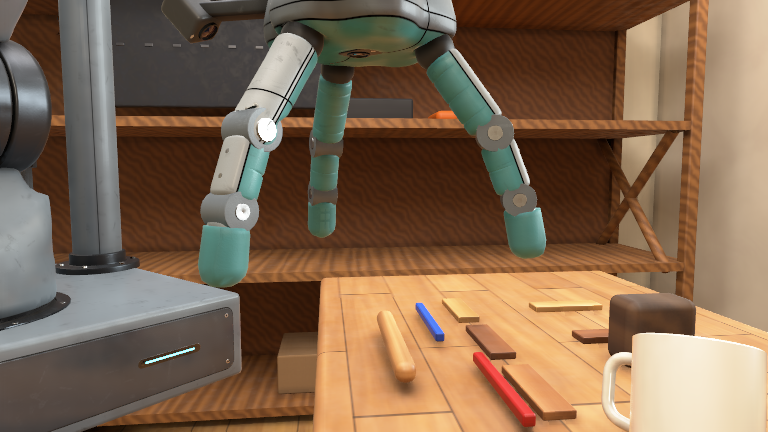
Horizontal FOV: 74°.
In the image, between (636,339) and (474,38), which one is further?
(474,38)

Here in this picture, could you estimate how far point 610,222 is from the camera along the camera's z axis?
8.067ft

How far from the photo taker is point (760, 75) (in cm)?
203.7

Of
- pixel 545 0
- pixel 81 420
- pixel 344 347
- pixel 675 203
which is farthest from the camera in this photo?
pixel 675 203

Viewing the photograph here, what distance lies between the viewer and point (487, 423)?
19.28 inches

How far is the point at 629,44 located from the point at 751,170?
913 millimetres

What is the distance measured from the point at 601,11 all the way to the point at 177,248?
219.4 centimetres

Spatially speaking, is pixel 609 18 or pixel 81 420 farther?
pixel 609 18

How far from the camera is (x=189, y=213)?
2.38 meters

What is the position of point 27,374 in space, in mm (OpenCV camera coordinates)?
(-245, 109, 350)

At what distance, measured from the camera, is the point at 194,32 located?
259 millimetres

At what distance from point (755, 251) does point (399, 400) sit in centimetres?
214.4

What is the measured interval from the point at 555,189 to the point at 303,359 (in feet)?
4.88

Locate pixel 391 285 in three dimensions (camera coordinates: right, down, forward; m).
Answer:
(0.016, 0.147, 1.077)

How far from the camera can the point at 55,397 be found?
1.195ft

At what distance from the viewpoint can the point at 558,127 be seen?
1958mm

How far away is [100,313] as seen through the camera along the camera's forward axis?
41.5 cm

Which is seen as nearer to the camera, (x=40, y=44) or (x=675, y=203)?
(x=40, y=44)

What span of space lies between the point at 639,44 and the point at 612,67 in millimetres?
238

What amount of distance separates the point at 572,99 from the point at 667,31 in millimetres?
616

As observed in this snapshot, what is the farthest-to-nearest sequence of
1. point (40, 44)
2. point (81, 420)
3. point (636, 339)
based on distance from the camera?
point (40, 44) > point (636, 339) > point (81, 420)

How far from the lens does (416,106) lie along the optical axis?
8.066 feet

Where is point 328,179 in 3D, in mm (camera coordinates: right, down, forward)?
(-35, -23, 322)
